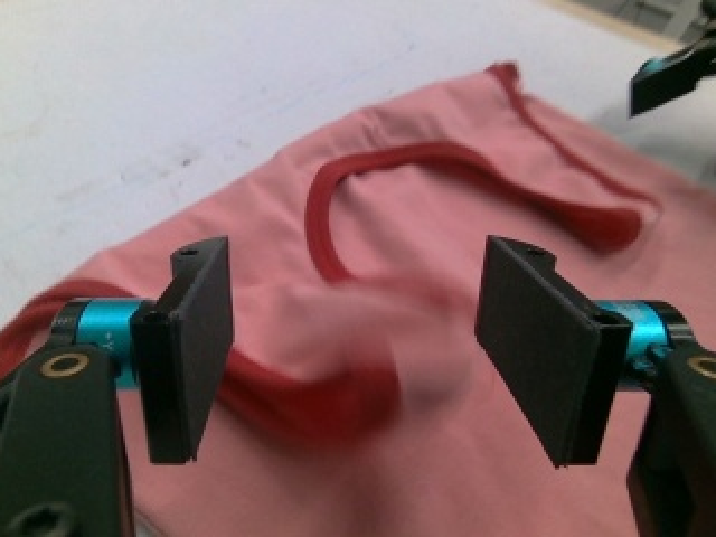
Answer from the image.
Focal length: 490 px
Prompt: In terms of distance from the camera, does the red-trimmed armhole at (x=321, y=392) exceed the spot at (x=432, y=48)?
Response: No

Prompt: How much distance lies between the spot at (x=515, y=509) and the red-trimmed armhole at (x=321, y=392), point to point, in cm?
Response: 7 centimetres

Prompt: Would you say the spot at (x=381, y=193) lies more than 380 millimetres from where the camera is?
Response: No

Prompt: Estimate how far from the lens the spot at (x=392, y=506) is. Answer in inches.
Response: 6 inches

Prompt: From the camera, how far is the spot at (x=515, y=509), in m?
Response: 0.15 metres

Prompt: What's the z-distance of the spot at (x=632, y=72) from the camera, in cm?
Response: 42 centimetres

